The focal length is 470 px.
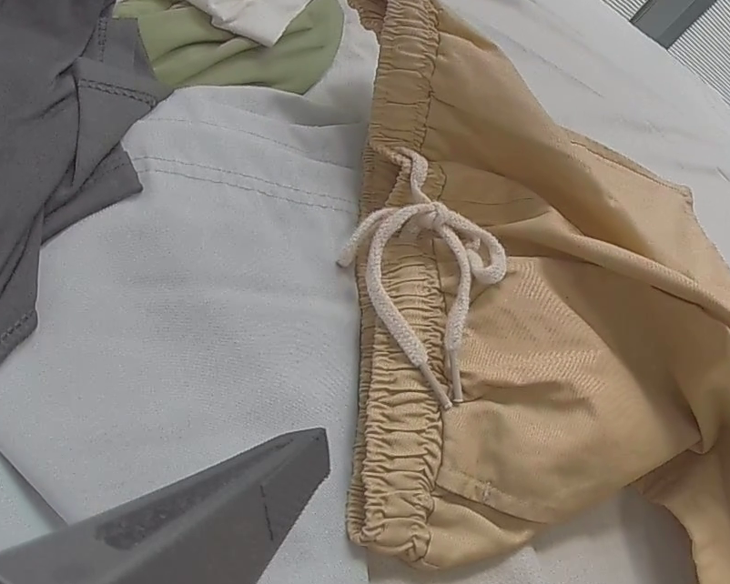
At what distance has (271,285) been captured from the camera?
0.20 metres

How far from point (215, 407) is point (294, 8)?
0.819 ft

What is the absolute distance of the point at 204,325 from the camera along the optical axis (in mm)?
171

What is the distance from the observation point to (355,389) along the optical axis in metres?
0.20

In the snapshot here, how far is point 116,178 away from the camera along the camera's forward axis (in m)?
0.17

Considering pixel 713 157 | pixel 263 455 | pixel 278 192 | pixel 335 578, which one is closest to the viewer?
pixel 263 455

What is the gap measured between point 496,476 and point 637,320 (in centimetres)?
10.4

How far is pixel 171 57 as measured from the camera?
227 mm

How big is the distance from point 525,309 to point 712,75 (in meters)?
1.61

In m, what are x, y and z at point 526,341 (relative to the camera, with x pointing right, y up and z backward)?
(0.069, -0.023, -0.203)

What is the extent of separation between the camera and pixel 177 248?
0.570ft

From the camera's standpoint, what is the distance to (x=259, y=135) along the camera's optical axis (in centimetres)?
22.5

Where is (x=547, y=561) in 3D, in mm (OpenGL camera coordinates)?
(72, -125, -193)

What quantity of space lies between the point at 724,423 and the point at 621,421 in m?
0.06

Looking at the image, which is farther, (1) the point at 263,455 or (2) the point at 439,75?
(2) the point at 439,75

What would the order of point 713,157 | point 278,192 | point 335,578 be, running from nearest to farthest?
point 335,578
point 278,192
point 713,157

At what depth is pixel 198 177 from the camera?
0.19 meters

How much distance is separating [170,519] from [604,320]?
0.20 meters

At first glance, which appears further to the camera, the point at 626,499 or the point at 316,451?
the point at 626,499

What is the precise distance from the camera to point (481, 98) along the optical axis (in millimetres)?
219

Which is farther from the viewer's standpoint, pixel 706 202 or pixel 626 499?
pixel 706 202

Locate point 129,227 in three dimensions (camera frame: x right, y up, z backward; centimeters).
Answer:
(-8.2, 1.9, -16.5)
